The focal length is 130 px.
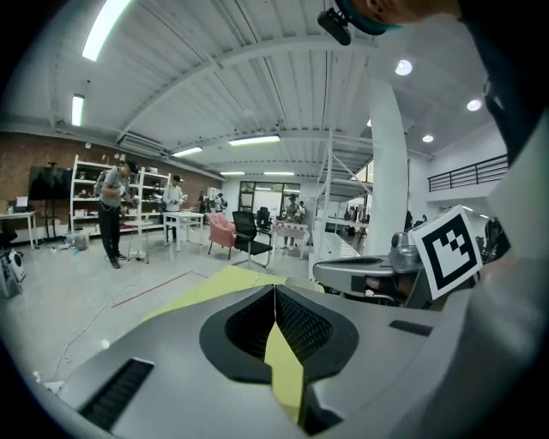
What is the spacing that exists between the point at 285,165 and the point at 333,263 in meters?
4.938

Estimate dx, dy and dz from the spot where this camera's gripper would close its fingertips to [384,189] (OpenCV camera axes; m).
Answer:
(0.892, -0.315, 0.749)

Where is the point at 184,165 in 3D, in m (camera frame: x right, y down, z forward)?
(-3.466, -2.176, 4.240)

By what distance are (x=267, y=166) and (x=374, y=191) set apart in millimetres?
4369

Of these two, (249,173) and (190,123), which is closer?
(190,123)

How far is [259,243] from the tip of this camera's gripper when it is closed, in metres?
2.225

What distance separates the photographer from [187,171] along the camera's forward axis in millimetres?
4560

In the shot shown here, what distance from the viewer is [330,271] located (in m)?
0.147

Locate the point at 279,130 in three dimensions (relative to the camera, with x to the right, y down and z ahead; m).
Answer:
(0.112, -2.053, 2.604)

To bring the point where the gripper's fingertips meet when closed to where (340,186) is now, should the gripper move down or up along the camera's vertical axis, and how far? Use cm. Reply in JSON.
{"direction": "up", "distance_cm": 46.6}

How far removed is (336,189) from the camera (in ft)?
5.189

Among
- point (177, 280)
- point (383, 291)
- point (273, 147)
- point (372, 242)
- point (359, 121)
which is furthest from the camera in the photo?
point (273, 147)

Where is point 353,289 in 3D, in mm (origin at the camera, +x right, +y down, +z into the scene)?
(89, 77, 122)

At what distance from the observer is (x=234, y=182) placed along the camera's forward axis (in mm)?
5230

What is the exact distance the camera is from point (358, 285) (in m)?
0.119

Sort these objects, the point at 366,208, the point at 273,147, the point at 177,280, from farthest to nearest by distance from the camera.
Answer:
the point at 366,208
the point at 273,147
the point at 177,280

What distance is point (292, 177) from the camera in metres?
4.968

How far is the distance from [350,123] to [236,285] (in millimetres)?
2975

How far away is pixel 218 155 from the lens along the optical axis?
4.367m

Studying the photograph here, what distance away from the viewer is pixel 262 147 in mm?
3623

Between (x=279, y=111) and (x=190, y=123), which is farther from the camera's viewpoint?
(x=190, y=123)

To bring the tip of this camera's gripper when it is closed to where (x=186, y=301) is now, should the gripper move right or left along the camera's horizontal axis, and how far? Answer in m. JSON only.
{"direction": "left", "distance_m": 0.385}

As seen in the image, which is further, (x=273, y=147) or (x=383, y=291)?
(x=273, y=147)

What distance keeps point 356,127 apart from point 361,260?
9.266 ft

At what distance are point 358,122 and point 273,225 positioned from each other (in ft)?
8.735

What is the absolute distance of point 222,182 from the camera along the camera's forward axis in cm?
578.9

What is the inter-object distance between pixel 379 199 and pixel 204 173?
19.463ft
